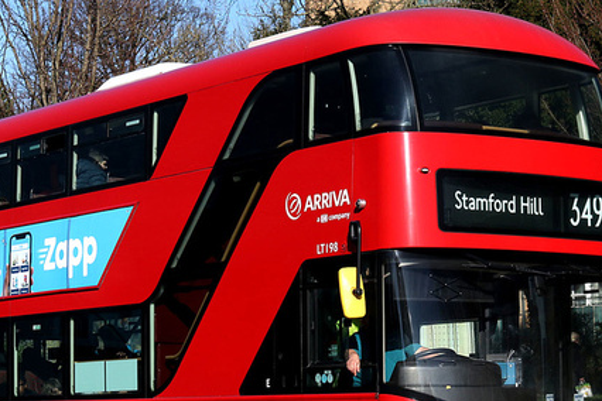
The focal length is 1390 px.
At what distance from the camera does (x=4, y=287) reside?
1548 centimetres

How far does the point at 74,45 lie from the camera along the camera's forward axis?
3227cm

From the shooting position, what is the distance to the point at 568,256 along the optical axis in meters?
11.3

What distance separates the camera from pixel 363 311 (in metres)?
10.3

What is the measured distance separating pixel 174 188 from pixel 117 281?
1255mm

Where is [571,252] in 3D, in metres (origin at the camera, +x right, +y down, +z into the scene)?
(2.19, 0.42, 11.34)

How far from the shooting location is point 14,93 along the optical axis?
102ft

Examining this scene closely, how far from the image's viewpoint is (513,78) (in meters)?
11.6

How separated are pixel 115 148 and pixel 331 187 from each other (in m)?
3.53

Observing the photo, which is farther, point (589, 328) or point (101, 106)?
point (101, 106)

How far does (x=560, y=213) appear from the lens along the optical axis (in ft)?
37.3

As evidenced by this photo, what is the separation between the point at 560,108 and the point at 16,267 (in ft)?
21.5

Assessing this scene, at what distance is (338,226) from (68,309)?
173 inches

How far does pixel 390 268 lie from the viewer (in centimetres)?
1068

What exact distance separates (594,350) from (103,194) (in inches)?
209

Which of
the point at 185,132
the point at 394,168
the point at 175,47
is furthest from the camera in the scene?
the point at 175,47

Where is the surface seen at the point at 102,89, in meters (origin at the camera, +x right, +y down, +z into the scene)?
(-2.15, -1.20, 15.10)

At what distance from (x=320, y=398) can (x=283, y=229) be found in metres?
1.50

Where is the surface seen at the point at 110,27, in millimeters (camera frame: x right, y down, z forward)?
(-4403, -4005, 32375)

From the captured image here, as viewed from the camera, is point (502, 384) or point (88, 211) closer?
point (502, 384)

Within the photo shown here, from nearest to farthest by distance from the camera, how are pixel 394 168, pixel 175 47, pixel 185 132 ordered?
pixel 394 168
pixel 185 132
pixel 175 47

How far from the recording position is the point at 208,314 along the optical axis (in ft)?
41.3

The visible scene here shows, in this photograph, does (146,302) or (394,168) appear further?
(146,302)
